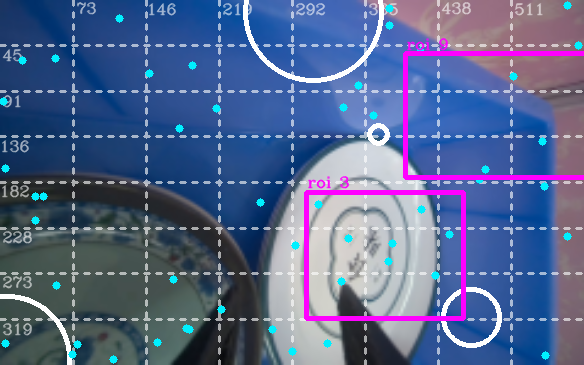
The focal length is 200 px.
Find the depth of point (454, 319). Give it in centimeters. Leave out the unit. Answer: 18.5
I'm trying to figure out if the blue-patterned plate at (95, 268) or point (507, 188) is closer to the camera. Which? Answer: blue-patterned plate at (95, 268)
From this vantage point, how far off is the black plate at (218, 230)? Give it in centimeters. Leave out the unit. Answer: 9.8
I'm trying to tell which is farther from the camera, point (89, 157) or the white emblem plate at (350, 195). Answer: white emblem plate at (350, 195)
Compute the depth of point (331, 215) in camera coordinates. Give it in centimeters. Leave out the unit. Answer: 14.6
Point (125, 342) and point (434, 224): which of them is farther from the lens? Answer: point (434, 224)
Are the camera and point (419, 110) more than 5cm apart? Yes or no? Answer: Yes
